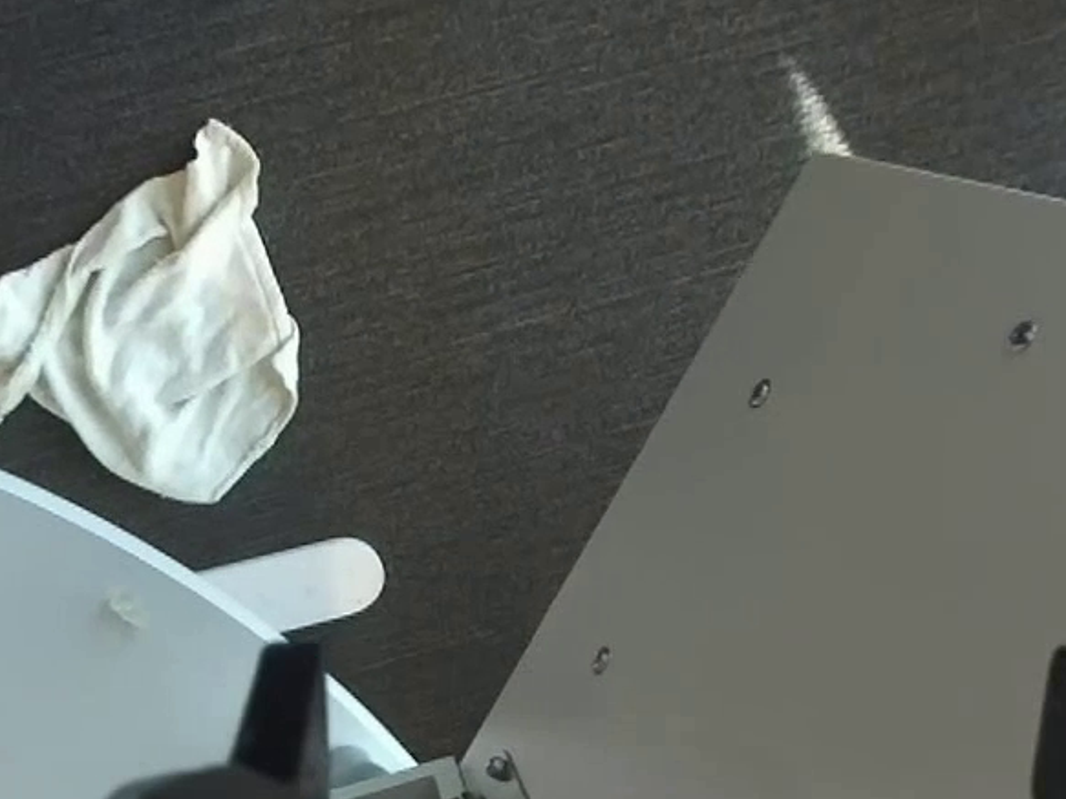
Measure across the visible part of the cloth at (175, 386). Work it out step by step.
Real span ~ 27.3 cm
Edges: (82, 236), (235, 483)
Apparent span = sqrt((235 - 82)**2 + (483 - 236)**2) = 291 px
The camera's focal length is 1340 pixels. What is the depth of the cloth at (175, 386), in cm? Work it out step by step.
Depth = focal length * real span / apparent span = 1340 * 27.3 / 291 = 125.7 cm
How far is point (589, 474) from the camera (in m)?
1.399
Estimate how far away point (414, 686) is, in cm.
144.8
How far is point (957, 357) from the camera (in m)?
0.338
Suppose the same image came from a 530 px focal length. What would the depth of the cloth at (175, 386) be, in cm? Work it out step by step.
Depth = focal length * real span / apparent span = 530 * 27.3 / 291 = 49.7 cm
